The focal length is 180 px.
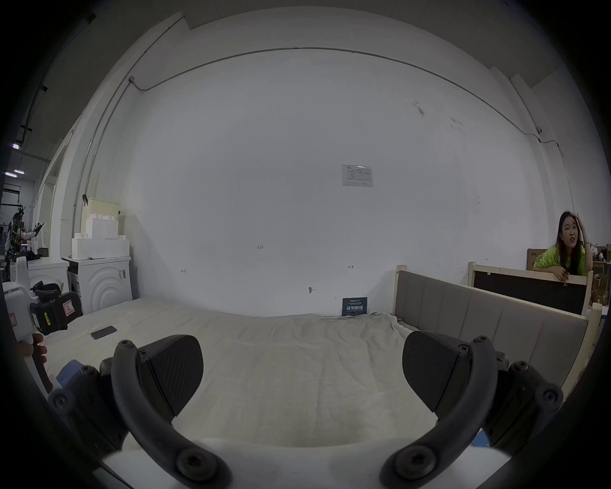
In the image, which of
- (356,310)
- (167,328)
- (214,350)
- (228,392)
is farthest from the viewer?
(356,310)

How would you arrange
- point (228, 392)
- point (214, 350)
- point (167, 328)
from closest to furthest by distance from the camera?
point (228, 392), point (214, 350), point (167, 328)

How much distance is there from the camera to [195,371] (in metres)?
0.065

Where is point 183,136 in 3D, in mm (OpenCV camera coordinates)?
(-1125, -997, 1210)

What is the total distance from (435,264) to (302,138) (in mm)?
1425

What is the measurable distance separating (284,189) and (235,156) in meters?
0.485

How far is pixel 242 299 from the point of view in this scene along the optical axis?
1.199 meters

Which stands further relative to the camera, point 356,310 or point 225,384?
point 356,310

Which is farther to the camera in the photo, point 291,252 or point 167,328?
point 291,252

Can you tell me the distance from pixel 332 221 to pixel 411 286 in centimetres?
65.7

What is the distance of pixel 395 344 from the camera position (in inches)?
26.71

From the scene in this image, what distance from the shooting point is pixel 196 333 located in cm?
75.9

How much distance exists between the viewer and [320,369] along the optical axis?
576 mm

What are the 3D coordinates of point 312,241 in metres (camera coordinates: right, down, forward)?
(0.041, -0.023, 1.208)

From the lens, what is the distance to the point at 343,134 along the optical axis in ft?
3.979

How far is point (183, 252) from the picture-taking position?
120.8 centimetres

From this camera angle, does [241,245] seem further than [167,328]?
Yes

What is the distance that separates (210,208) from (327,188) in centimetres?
86.8

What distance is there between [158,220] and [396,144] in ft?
6.859

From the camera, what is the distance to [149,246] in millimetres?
1212

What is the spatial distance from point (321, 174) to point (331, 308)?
937 millimetres

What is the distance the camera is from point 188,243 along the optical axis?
3.966 ft

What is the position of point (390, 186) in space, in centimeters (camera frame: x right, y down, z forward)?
(63.4, -43.4, 121.1)
